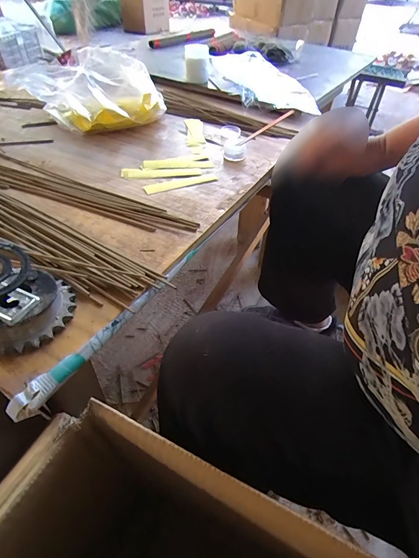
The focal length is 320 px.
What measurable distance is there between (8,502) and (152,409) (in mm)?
464

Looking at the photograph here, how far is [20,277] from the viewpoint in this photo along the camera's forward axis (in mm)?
258

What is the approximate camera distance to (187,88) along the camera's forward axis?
763 millimetres

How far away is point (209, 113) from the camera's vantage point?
668 mm

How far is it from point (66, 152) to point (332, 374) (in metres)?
0.528

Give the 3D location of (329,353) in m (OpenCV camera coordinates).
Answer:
(0.107, 0.067, 0.275)

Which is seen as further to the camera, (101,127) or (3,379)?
(101,127)

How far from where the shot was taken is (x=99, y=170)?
498 mm

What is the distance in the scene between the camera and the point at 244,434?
0.256 meters

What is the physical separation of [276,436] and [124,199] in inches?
13.61

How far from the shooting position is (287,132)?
0.620 meters

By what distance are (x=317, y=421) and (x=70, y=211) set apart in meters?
0.373

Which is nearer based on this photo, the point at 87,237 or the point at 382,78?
the point at 87,237

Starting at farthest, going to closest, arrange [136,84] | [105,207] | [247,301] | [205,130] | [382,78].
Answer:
[382,78]
[247,301]
[205,130]
[136,84]
[105,207]

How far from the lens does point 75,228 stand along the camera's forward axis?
39.6cm

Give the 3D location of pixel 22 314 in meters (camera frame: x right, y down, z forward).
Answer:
(-0.155, 0.030, 0.267)

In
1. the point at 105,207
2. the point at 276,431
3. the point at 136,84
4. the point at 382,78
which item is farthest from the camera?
the point at 382,78

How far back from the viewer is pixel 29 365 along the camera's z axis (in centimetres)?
26.3

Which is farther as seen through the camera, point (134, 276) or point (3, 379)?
point (134, 276)

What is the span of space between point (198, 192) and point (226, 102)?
344mm

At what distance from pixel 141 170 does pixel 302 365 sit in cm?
38.2

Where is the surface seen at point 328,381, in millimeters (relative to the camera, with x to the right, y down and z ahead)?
(102, 88, 264)

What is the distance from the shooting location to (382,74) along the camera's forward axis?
1465mm
